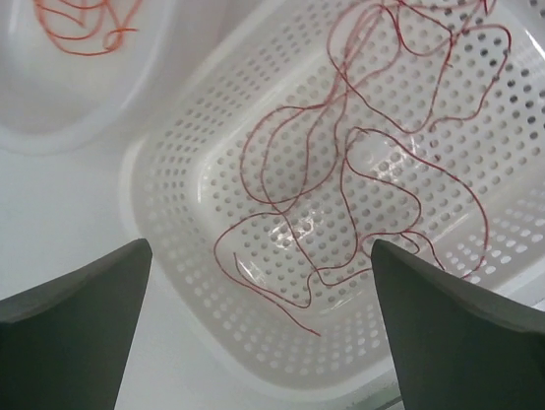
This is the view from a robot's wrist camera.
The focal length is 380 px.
distance camera to the spot at (517, 319):
3.0in
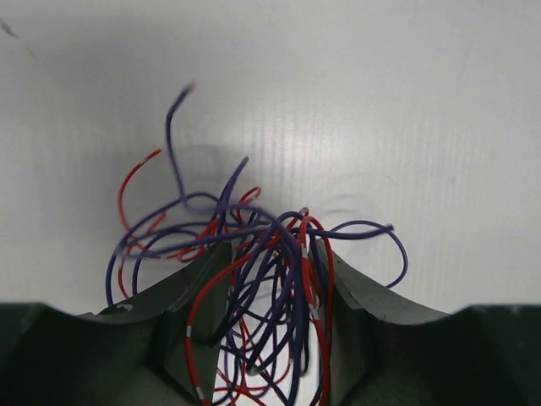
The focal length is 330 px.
distance camera to the spot at (338, 206):
6.7in
